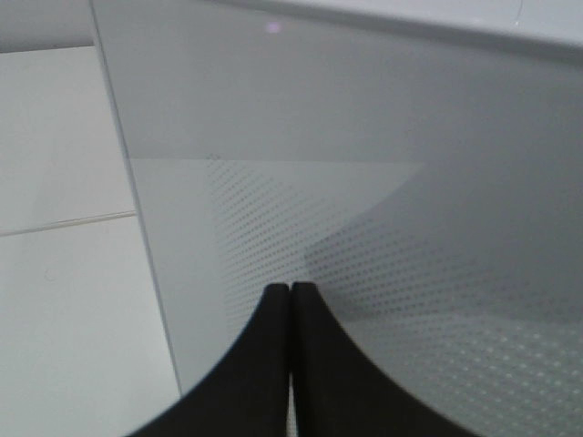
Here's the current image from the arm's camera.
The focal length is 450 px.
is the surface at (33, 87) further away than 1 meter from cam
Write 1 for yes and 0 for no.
0

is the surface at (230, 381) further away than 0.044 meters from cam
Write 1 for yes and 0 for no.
1

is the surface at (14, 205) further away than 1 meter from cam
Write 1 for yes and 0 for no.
0

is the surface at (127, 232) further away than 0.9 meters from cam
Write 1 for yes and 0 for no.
0

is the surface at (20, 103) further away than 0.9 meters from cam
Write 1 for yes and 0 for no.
0

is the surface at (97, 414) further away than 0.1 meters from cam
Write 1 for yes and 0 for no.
1

